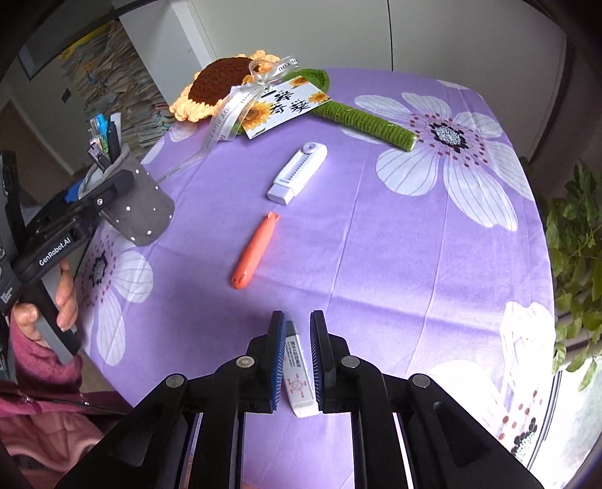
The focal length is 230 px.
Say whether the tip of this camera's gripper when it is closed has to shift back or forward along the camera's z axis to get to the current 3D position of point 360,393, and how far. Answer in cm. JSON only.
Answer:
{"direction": "back", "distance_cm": 6.9}

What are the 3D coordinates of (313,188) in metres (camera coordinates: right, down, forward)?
(0.013, -0.064, 0.208)

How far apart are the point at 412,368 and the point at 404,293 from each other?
0.053m

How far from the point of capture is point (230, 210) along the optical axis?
216 millimetres

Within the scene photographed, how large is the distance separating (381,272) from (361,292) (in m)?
0.021

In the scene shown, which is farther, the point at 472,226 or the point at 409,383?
the point at 472,226

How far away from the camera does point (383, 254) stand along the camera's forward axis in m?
0.166

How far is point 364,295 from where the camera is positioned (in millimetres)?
156

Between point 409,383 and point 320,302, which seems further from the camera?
point 320,302

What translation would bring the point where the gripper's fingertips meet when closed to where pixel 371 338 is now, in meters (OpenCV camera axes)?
(0.047, 0.017, 0.013)

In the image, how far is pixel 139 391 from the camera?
0.152 m

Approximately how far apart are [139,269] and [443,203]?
31.2 cm

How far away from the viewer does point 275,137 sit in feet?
0.841

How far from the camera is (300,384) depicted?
5.18 inches

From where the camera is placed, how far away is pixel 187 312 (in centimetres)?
17.8

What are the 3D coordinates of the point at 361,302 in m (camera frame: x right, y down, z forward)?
(0.043, 0.031, 0.154)

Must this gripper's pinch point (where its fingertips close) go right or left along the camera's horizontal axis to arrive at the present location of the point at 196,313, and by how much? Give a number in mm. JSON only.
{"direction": "left", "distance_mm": 86}

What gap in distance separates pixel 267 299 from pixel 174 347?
9.4 cm

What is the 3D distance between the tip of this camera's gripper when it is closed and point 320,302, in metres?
0.034

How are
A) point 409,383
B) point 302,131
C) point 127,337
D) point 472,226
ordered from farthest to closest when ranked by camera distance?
1. point 302,131
2. point 127,337
3. point 472,226
4. point 409,383

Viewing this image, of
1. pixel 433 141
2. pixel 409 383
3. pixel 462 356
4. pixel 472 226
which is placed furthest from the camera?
pixel 433 141

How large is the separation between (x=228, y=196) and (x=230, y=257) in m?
0.073

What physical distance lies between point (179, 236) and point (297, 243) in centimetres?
12.7

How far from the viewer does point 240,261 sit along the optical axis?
0.579ft

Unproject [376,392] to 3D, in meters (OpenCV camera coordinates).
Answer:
(0.024, 0.042, 0.060)

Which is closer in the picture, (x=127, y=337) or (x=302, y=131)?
(x=127, y=337)

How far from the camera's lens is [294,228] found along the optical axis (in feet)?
0.629
